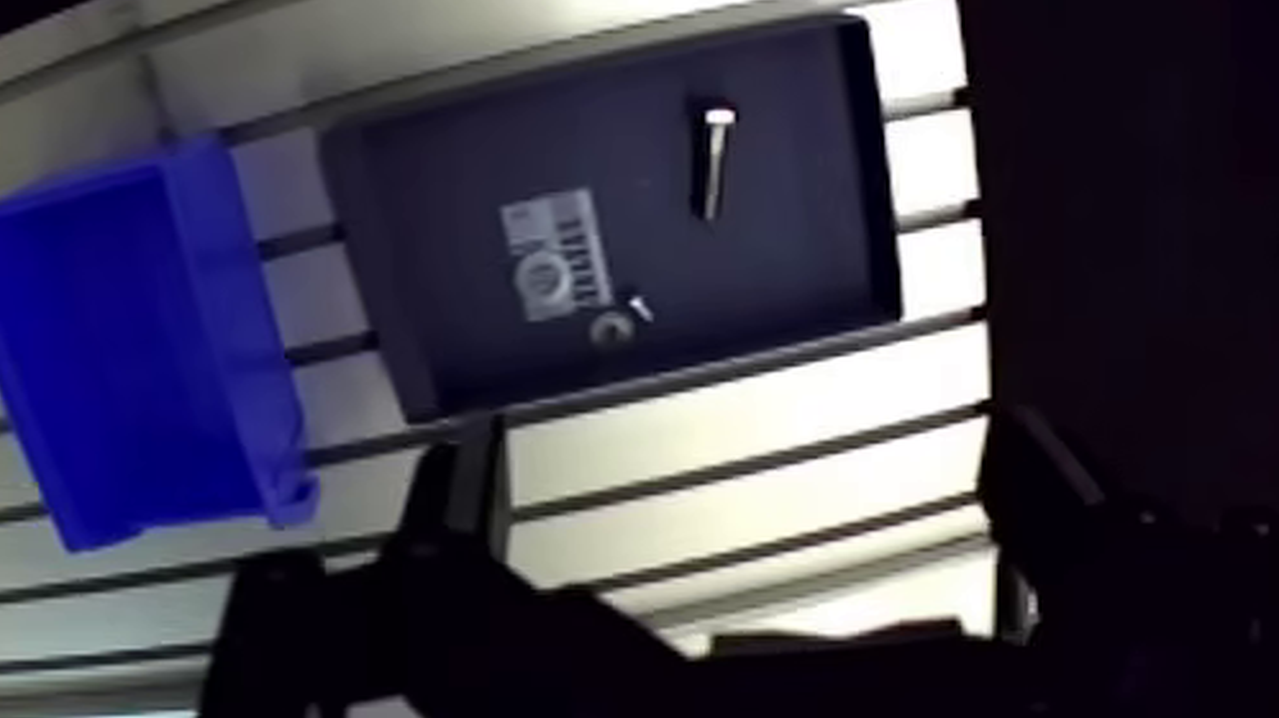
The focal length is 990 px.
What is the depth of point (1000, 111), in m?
1.359
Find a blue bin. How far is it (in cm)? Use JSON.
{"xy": [124, 375], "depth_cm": 41.5}
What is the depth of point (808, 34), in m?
0.368
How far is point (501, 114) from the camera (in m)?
0.376
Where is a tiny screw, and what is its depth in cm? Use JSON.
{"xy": [636, 306], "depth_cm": 40.2}
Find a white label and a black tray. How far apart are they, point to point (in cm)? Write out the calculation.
White label: pixel (554, 237), depth ≈ 39.4 cm
Black tray: pixel (803, 262), depth ≈ 40.2 cm
Gap across the image ≈ 10.3 cm
Depth gap = 40.2 - 39.4 = 0.8 cm
Distance = √(gap across the image² + depth gap²) = √(10.3² + 0.8²) = 10.3 cm
